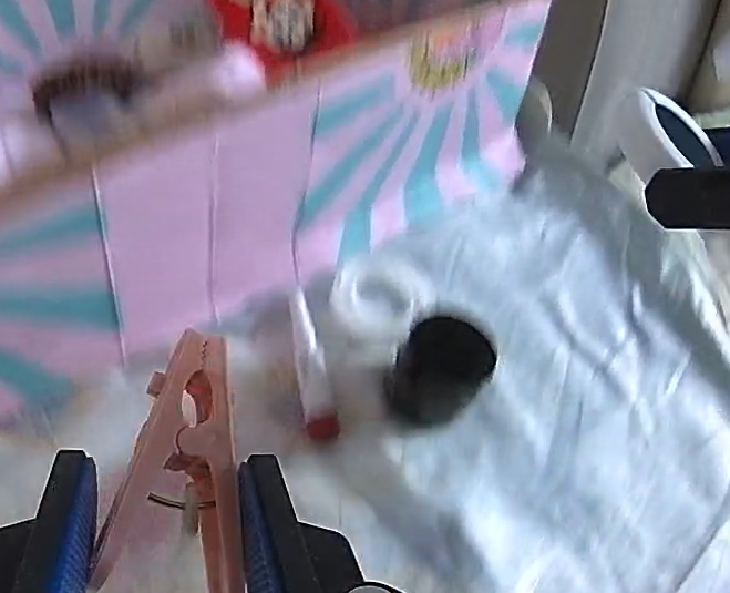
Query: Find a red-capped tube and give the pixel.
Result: column 312, row 377
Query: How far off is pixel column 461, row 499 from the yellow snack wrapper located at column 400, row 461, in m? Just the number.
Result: no yellow snack wrapper in view
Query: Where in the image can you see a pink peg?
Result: column 185, row 449
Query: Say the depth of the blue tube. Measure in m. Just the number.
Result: can't see any blue tube
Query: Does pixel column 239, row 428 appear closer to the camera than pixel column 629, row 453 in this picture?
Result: yes
